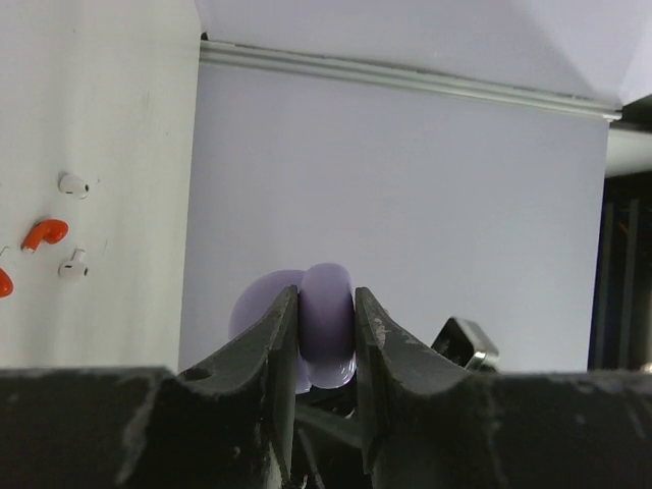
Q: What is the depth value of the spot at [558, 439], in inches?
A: 1.2
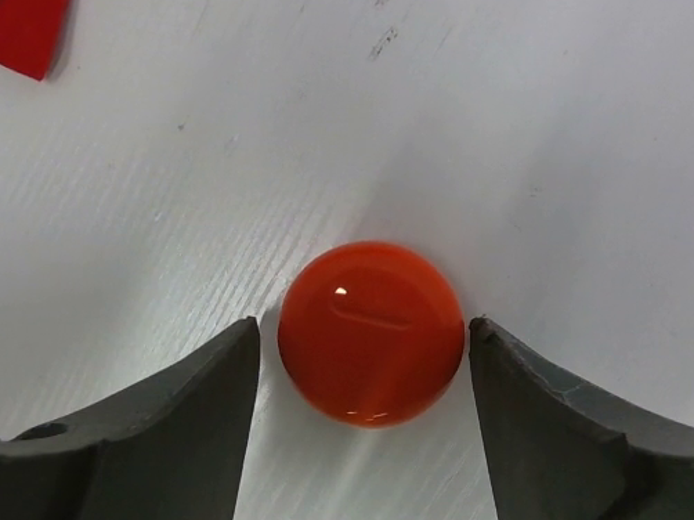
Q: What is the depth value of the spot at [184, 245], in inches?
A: 6.3
